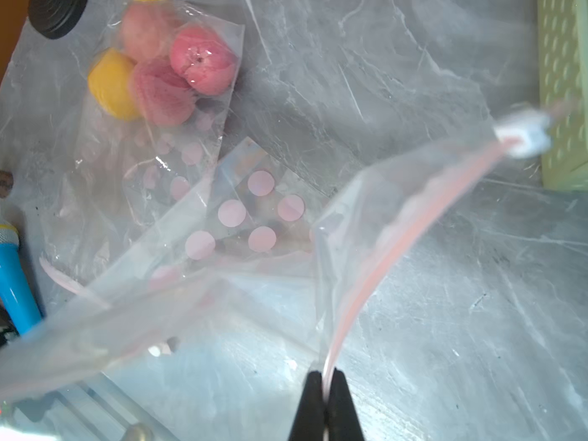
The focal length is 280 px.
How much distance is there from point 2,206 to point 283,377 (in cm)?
50.5

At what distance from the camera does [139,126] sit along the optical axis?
0.39m

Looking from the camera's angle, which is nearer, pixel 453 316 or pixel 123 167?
pixel 453 316

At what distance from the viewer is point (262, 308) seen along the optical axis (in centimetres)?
28.4

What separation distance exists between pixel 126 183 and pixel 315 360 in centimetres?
30.8

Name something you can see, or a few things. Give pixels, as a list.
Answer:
- pink zipper [369,280]

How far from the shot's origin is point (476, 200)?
218mm

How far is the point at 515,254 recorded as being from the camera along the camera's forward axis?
201mm

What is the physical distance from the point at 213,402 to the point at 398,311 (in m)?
0.20

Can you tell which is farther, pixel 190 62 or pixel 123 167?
pixel 123 167

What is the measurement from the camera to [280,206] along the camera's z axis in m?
0.29

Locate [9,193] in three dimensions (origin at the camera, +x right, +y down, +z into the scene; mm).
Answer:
(-426, -37, 482)

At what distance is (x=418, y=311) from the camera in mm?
224

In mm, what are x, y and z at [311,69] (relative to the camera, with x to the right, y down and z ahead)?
(20, -147, 299)

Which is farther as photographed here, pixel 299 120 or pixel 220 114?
pixel 220 114

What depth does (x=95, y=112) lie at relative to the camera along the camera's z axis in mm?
428

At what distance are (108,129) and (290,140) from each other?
0.27 meters

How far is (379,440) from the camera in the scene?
0.732 ft
